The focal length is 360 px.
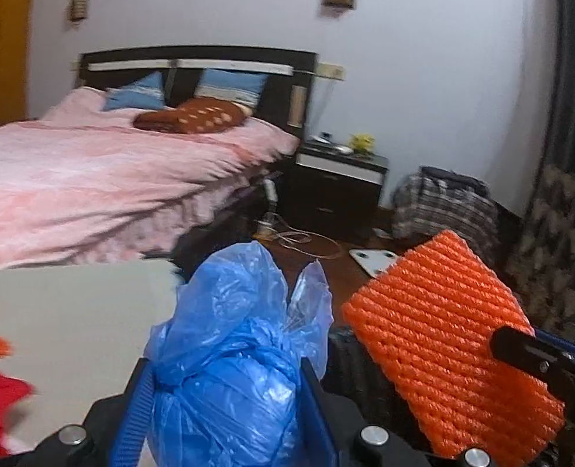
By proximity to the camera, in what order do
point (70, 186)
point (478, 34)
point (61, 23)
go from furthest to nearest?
1. point (61, 23)
2. point (478, 34)
3. point (70, 186)

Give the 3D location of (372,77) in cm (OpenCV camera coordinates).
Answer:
(54.7, -96.1, 203.0)

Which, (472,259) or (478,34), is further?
(478,34)

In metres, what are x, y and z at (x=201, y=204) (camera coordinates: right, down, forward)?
(-0.306, -0.106, 1.271)

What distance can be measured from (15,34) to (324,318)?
396.8 cm

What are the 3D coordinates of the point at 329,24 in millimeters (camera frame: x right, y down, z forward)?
(311, -1312, 1982)

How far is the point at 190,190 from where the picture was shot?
116.4 centimetres

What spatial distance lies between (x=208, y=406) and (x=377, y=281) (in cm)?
13.7

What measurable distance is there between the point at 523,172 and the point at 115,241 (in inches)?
89.25

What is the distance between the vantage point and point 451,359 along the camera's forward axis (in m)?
0.171

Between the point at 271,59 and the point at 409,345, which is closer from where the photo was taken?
the point at 409,345

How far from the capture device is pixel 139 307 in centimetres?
40.4

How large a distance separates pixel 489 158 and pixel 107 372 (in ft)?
7.496

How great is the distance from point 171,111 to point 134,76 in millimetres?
1098

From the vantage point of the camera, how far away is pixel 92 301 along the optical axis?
395 mm

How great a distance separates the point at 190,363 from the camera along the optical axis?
0.098 m

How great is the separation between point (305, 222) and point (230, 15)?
4.916 feet

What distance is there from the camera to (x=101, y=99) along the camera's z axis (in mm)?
2200

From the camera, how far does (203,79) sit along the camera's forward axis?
7.055 ft

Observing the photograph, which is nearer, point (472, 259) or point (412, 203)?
point (472, 259)

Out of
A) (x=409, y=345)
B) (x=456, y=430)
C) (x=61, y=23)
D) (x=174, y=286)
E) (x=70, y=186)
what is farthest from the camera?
(x=61, y=23)

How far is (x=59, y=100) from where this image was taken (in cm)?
271.2

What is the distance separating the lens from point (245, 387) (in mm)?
94
